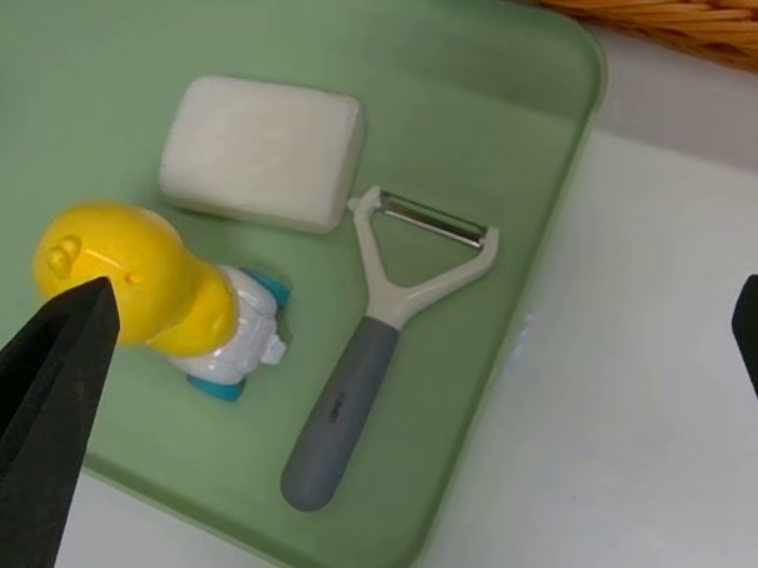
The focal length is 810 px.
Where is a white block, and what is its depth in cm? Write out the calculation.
Location: (265, 136)
Edge pixels: (168, 133), (354, 168)
Span in pixels = √((354 - 168)² + (168 - 133)²) = 189 px
True span ≈ 8.8 cm
Distance = focal length × true span / span in pixels = 810 × 8.8 / 189 = 37.7 cm
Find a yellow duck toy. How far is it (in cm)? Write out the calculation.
Location: (199, 309)
Edge pixels: (135, 343), (187, 249)
Span in pixels = √((187 - 135)² + (343 - 249)²) = 107 px
True span ≈ 3.8 cm
Distance = focal length × true span / span in pixels = 810 × 3.8 / 107 = 28.8 cm
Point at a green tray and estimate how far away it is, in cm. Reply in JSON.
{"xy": [76, 3], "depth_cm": 42.9}
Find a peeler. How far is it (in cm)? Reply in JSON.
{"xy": [322, 453], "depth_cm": 33.4}
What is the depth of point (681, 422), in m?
0.326
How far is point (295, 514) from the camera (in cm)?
35.4
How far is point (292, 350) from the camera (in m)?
0.367
